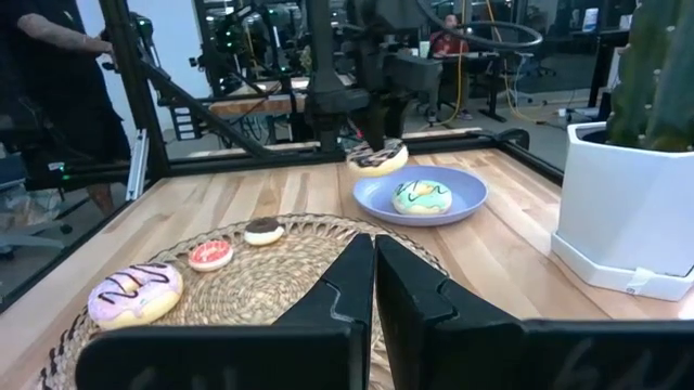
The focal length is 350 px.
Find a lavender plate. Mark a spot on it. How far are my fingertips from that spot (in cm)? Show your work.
Where the fingertips would meet: pixel (379, 253), depth ≈ 10.9 cm
Lavender plate: pixel (374, 189), depth ≈ 57.6 cm
Forward = object depth − fingertip depth = 57.6 − 10.9 = 46.7 cm
Right of the fingertips ≈ 3.8 cm
Down from the fingertips ≈ -2.5 cm
Total distance = √(forward² + right² + down²) = √(46.7² + 3.8² + (-2.5)²) = 46.9 cm
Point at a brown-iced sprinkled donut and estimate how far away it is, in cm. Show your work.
Pixel: (370, 163)
Edges: (347, 162), (408, 154)
Size in the image = √((408 − 347)² + (162 − 154)²) = 62 px
Real size ≈ 8.3 cm
Depth = focal length × real size / size in the image = 350 × 8.3 / 62 = 46.9 cm
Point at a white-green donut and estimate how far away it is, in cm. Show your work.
Pixel: (423, 198)
Edges: (393, 197), (451, 197)
Size in the image = 451 − 393 = 58 px
Real size ≈ 8.0 cm
Depth = focal length × real size / size in the image = 350 × 8.0 / 58 = 48.3 cm
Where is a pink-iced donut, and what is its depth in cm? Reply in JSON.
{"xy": [138, 293], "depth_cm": 32.8}
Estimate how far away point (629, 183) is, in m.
0.292
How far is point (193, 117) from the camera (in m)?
0.718
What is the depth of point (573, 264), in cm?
36.1
